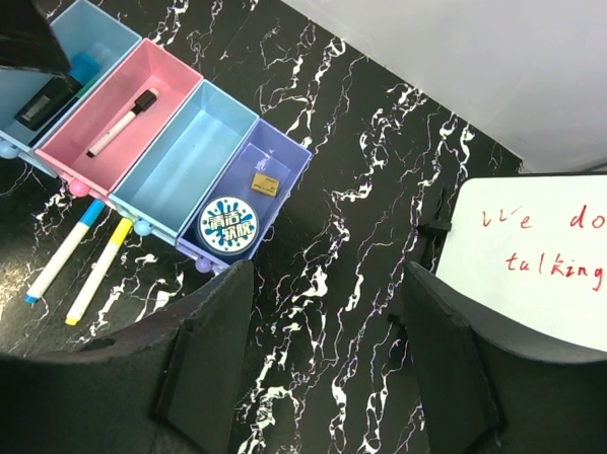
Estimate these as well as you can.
<question>If the photo were flipped horizontally, which side would the pink bin located at (x=149, y=67) be on, left or right?</question>
<answer>Right</answer>
<question>If the image gets a direction arrow showing which way the gripper must move to reach the yellow cap located at (x=123, y=229), does it point left or right?</question>
<answer>Left</answer>
